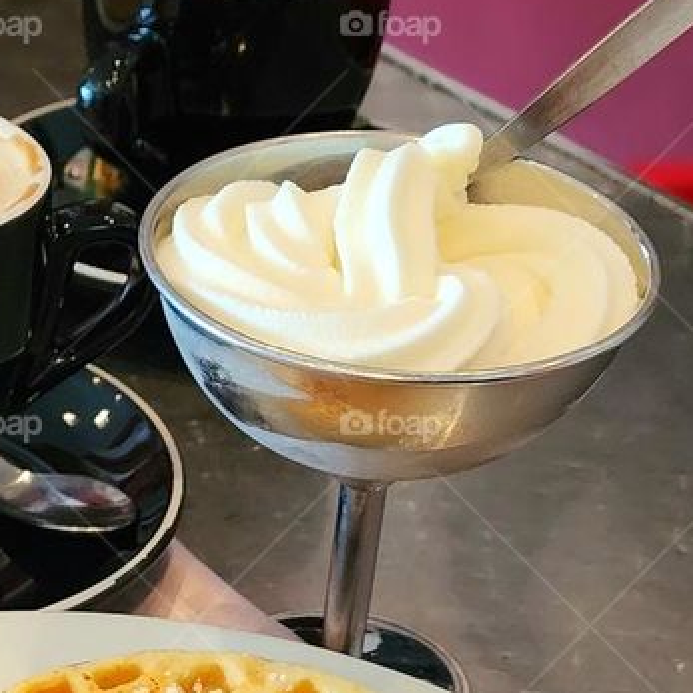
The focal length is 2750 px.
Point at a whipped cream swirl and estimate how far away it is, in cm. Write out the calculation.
Pixel: (398, 266)
Endpoints: (158, 244), (640, 286)
Size in the image = √((640 - 158)² + (286 - 244)²) = 484 px
Real size ≈ 9.0 cm
Depth = focal length × real size / size in the image = 2750 × 9.0 / 484 = 51.1 cm
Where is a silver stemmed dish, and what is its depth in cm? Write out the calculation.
Pixel: (380, 402)
Endpoints: (140, 222), (520, 448)
Size in the image = √((520 - 140)² + (448 - 222)²) = 442 px
Real size ≈ 8.1 cm
Depth = focal length × real size / size in the image = 2750 × 8.1 / 442 = 50.4 cm
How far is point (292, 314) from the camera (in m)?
0.500
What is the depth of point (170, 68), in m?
0.664
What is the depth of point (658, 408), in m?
0.659
